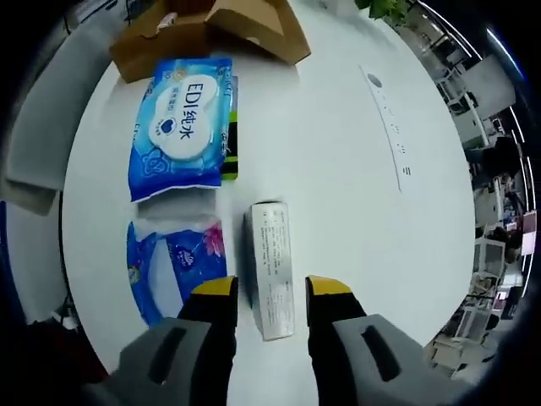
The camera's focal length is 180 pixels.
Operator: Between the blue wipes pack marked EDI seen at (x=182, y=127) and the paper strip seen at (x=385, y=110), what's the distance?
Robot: approximately 0.349 meters
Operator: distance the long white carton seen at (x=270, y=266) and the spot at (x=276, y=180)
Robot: approximately 0.104 meters
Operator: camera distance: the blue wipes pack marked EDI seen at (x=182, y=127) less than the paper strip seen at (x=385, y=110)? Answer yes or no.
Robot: yes
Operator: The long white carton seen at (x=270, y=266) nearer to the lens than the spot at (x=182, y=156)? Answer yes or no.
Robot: yes
